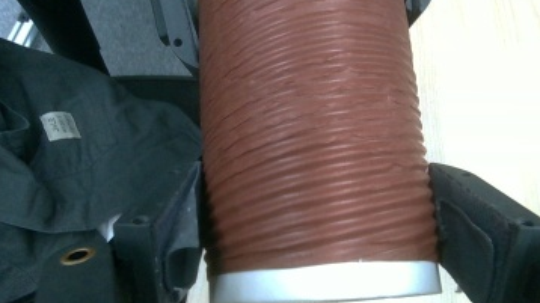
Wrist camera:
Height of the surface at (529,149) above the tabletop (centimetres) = 0.0
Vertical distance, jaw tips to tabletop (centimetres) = 10.0
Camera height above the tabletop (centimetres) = 20.6
